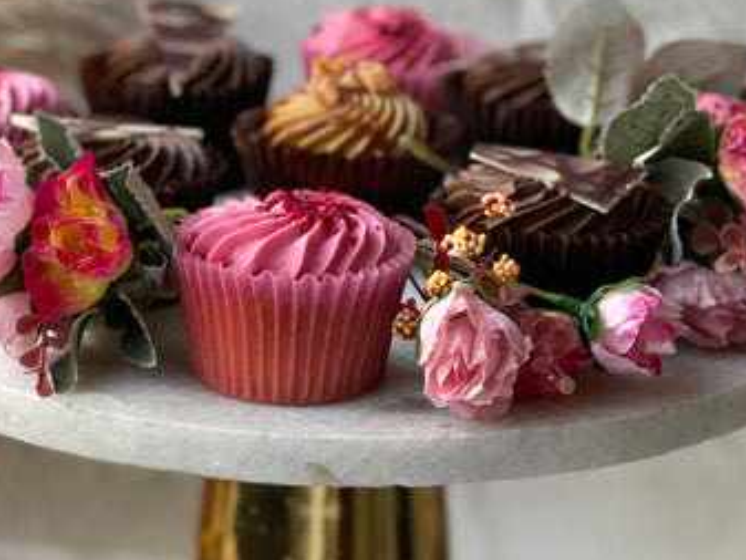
The estimated width of the cupcake at (291, 295) is 6 cm.
From the viewpoint of this photo, the marble cake stand at (295, 505) is 94 cm away.
